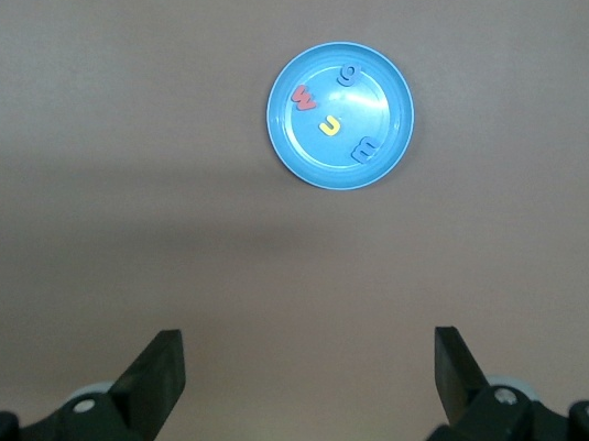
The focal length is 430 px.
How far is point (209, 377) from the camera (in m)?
0.641
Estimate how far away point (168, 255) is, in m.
0.617
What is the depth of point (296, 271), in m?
0.622
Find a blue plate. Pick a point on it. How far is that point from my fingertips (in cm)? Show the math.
Where the fingertips would meet: pixel (310, 333), depth ≈ 16.4 cm
Blue plate: pixel (339, 105), depth ≈ 58.7 cm
Forward = object depth - fingertip depth = 58.7 - 16.4 = 42.3 cm
Right of the fingertips ≈ 1.3 cm
Down from the fingertips ≈ -16.1 cm
Distance = √(forward² + right² + down²) = √(42.3² + 1.3² + (-16.1)²) = 45.3 cm
